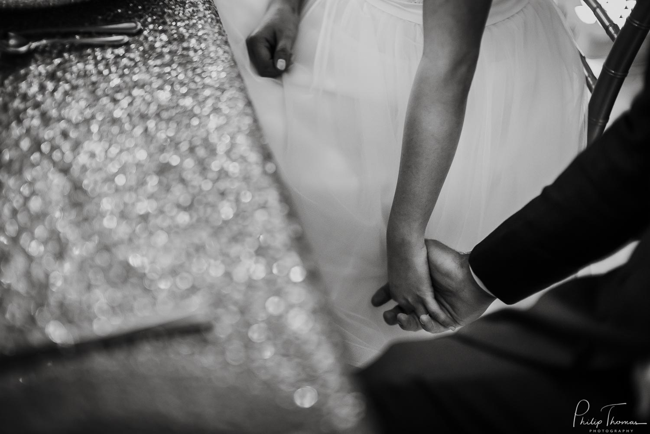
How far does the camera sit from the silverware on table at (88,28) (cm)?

81.2 centimeters

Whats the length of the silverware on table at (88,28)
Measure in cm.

18.0 centimeters

